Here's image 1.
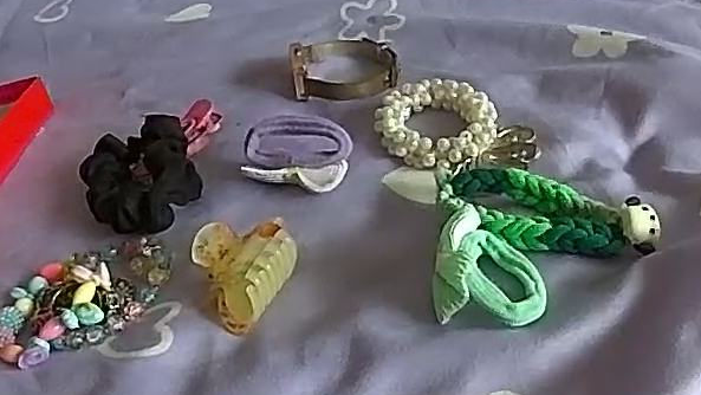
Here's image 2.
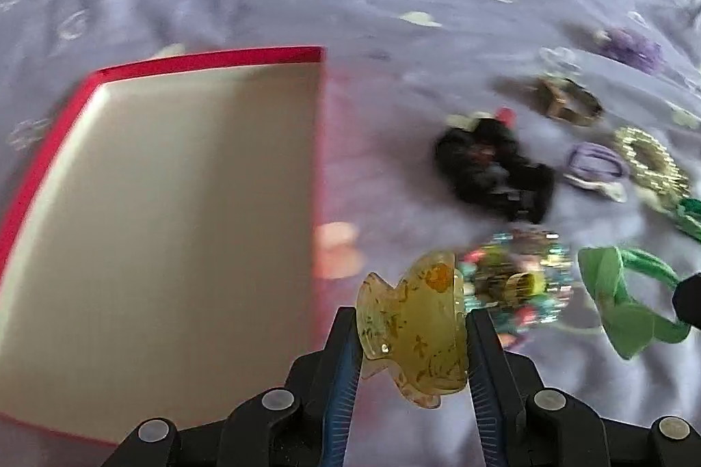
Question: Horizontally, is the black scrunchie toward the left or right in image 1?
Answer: left

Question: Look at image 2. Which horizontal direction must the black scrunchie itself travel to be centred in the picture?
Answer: left

